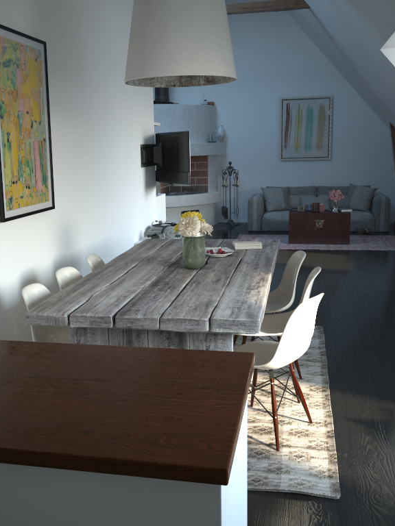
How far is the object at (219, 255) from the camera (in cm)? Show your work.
Opposite edges: (205, 251), (232, 253)
Real span ≈ 19.3 cm
Apparent span = √((232 − 205)² + (253 − 251)²) = 27 px
Focal length ≈ 610 px
Depth = focal length × real span ÷ apparent span = 610 × 19.3 ÷ 27 = 436.0 cm
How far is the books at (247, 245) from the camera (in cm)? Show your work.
Opposite edges: (232, 245), (261, 244)
Real span ≈ 22.4 cm
Apparent span = √((261 − 232)² + (245 − 244)²) = 29 px
Depth = focal length × real span ÷ apparent span = 610 × 22.4 ÷ 29 = 471.2 cm
